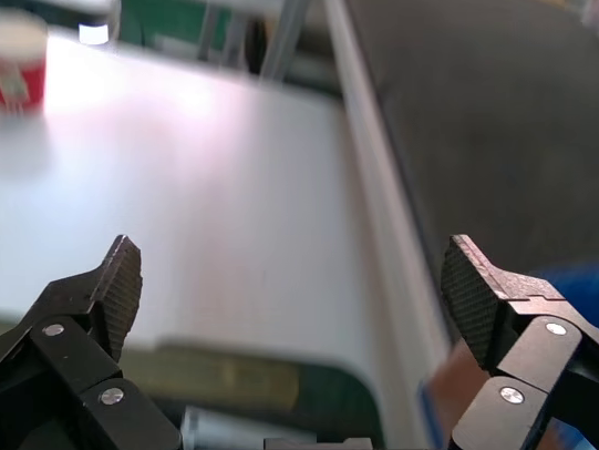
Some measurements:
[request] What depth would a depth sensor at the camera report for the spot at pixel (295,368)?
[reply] 0.465 meters.
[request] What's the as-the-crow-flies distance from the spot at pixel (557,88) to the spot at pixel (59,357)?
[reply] 0.676 meters.
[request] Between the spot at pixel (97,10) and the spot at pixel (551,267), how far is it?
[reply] 1.854 meters.
